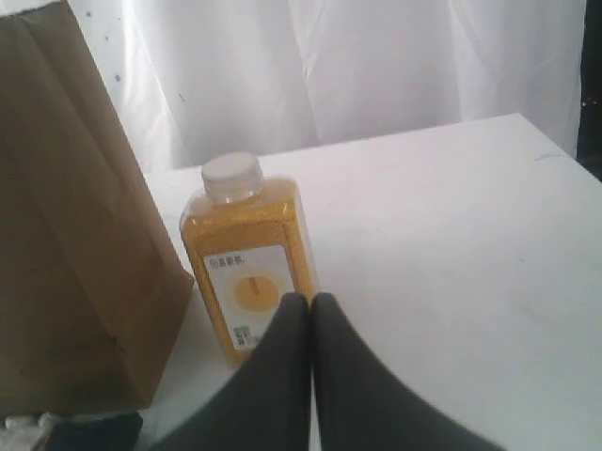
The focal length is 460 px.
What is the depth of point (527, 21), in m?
0.746
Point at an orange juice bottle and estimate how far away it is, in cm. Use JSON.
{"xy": [245, 249], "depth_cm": 32.9}
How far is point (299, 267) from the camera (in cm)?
34.1
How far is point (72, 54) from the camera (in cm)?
32.2
